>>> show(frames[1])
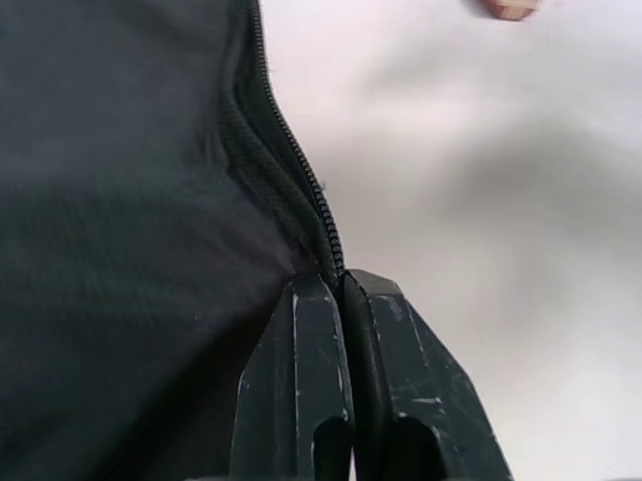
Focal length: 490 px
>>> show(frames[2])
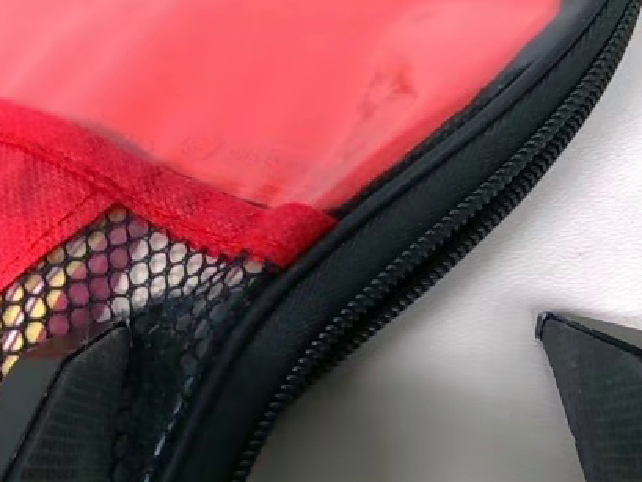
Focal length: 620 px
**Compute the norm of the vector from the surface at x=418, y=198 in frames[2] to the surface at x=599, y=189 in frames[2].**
distance from the surface at x=418, y=198 in frames[2] to the surface at x=599, y=189 in frames[2] is roughly 1.6 inches

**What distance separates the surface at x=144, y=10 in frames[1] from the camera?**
The surface at x=144, y=10 in frames[1] sits 7.9 inches from the camera.

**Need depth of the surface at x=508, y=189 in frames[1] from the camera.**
The camera sees the surface at x=508, y=189 in frames[1] at a depth of 8.1 inches.

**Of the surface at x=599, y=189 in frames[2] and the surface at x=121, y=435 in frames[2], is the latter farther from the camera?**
No

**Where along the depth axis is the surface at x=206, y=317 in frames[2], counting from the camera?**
In camera coordinates, the surface at x=206, y=317 in frames[2] has a depth of 3.7 inches.

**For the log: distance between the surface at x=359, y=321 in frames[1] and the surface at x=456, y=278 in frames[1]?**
From the surface at x=359, y=321 in frames[1] to the surface at x=456, y=278 in frames[1] it is 3.7 inches.

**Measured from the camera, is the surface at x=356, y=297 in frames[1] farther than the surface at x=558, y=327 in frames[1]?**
No

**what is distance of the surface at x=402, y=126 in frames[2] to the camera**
From the lens, the surface at x=402, y=126 in frames[2] is about 4.0 inches away.

